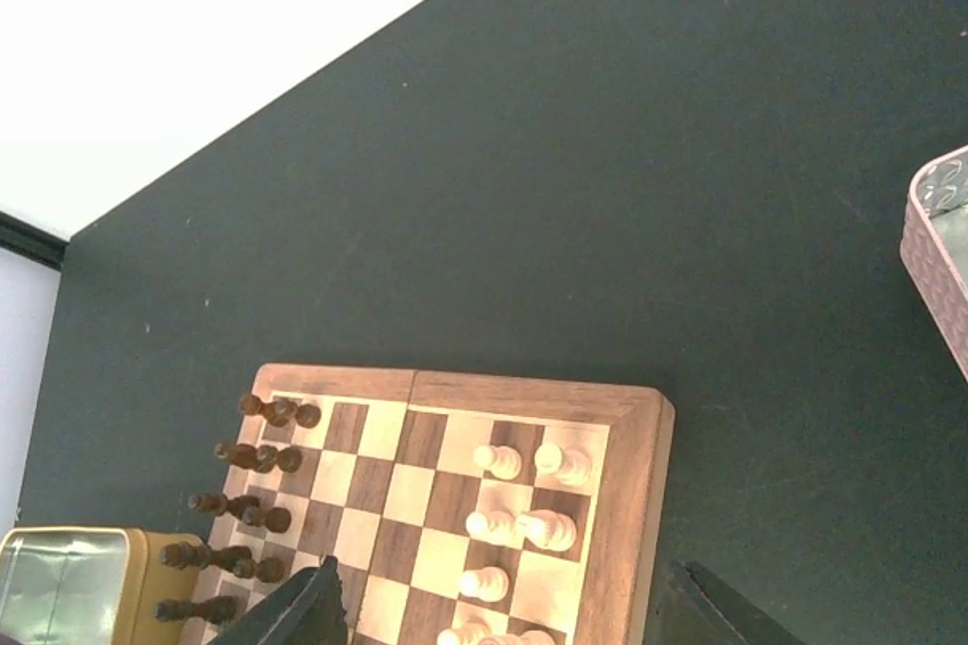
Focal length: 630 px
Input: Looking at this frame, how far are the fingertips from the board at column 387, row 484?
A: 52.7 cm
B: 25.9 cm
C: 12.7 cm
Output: B: 25.9 cm
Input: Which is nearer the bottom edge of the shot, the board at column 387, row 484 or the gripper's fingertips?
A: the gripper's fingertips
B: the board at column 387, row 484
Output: A: the gripper's fingertips
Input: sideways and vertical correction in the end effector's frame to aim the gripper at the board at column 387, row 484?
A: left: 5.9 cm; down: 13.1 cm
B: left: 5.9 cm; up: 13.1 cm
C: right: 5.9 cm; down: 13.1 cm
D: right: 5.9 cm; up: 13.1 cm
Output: A: left: 5.9 cm; down: 13.1 cm
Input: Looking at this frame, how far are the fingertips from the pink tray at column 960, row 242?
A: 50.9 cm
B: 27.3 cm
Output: B: 27.3 cm
